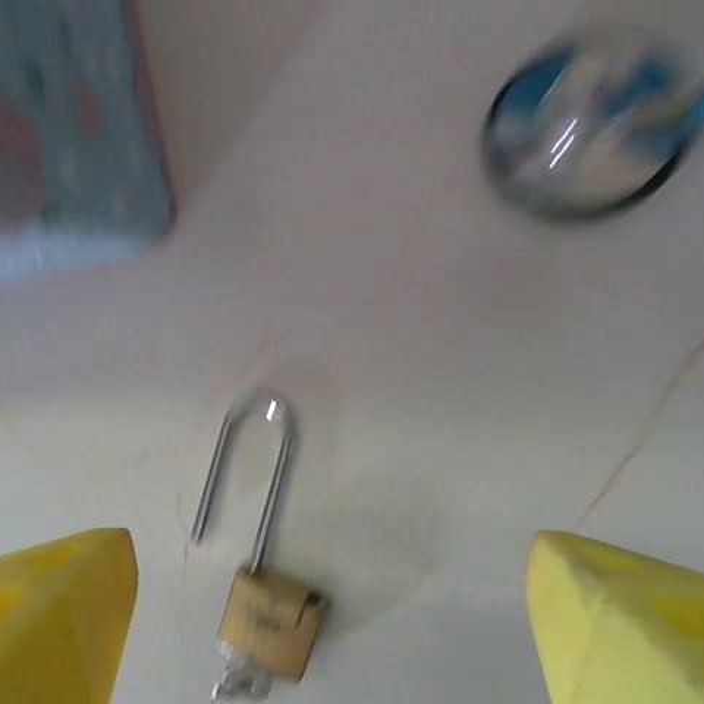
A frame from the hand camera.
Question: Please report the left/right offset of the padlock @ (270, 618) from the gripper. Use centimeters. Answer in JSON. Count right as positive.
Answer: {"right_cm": -1.8}

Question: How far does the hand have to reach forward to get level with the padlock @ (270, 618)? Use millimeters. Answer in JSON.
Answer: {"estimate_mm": 49}

